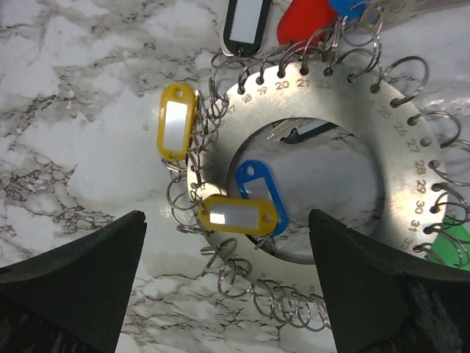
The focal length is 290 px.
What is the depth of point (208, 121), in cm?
17.1
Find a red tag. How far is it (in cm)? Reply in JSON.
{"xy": [305, 16], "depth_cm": 13.9}
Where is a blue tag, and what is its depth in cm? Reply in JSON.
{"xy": [253, 178], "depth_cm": 17.4}
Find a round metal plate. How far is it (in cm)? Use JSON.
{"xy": [332, 99], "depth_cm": 14.2}
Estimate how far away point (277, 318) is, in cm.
19.2
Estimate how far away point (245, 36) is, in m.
0.154
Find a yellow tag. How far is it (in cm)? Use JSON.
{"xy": [252, 217], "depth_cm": 17.4}
